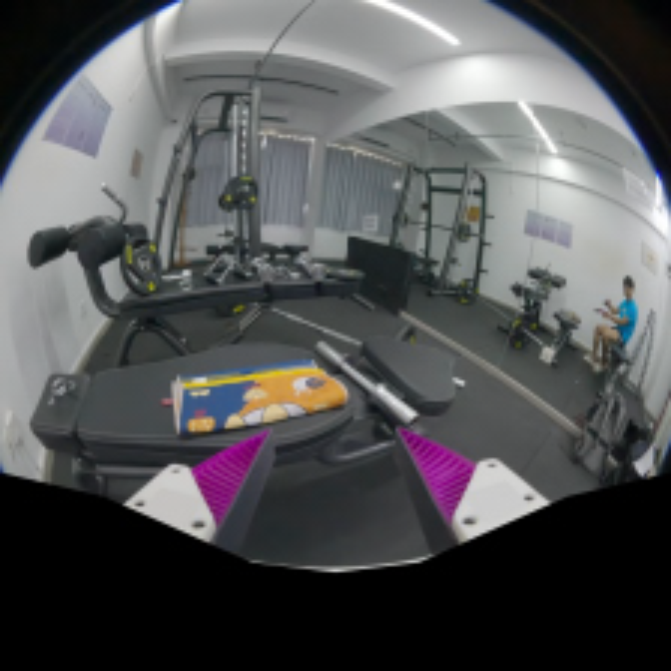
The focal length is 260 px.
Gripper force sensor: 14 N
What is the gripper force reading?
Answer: 14 N
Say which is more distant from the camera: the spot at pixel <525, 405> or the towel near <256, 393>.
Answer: The spot at pixel <525, 405>.
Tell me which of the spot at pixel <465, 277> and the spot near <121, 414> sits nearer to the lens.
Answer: The spot near <121, 414>.
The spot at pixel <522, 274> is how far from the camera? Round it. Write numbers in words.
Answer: Thirteen feet.
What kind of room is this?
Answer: It looks like a gym with exercise equipment.
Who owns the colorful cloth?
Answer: I can't tell from the photo who owns it.
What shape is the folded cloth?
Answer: It is roughly rectangular.
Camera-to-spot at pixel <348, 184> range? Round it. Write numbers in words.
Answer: Sixteen feet.
